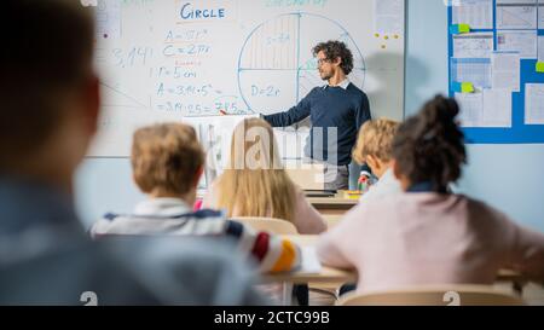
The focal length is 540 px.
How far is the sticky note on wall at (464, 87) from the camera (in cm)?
404.7
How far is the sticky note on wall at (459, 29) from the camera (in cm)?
402.3
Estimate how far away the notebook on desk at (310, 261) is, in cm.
143.2
